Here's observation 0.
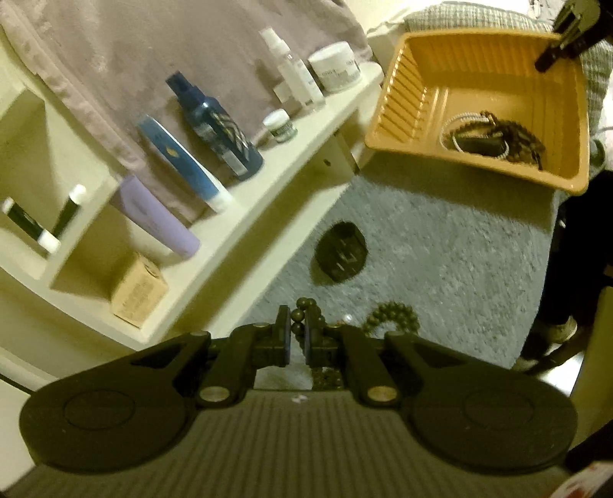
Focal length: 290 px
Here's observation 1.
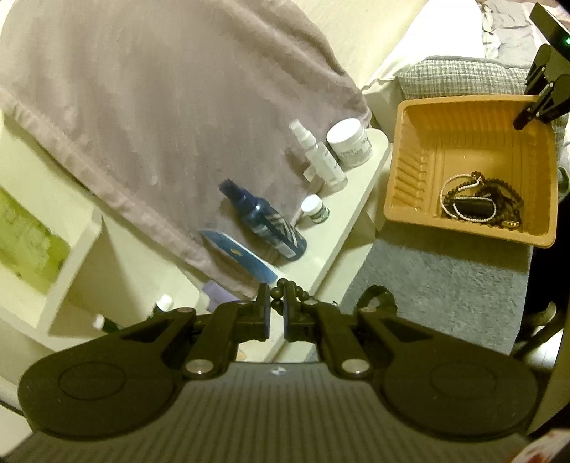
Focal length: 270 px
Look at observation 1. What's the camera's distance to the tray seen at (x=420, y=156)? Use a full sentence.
The tray seen at (x=420, y=156) is at a depth of 40.6 cm.

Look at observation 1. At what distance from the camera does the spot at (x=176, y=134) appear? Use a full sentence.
Seen from the camera, the spot at (x=176, y=134) lies at a depth of 28.1 cm.

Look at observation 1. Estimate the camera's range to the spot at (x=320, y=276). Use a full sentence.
The spot at (x=320, y=276) has a depth from the camera of 34.6 cm.

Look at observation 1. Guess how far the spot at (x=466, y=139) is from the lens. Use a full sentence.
The camera is separated from the spot at (x=466, y=139) by 34.4 cm.

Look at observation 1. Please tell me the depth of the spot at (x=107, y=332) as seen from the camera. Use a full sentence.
The spot at (x=107, y=332) appears at a camera distance of 21.9 cm.

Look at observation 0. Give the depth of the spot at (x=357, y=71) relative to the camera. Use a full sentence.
In camera coordinates, the spot at (x=357, y=71) has a depth of 34.0 cm.

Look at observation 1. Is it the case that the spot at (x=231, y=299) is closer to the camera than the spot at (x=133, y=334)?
nope

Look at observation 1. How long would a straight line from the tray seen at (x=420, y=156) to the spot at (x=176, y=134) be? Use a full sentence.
The direct distance between the tray seen at (x=420, y=156) and the spot at (x=176, y=134) works out to 38.8 cm.

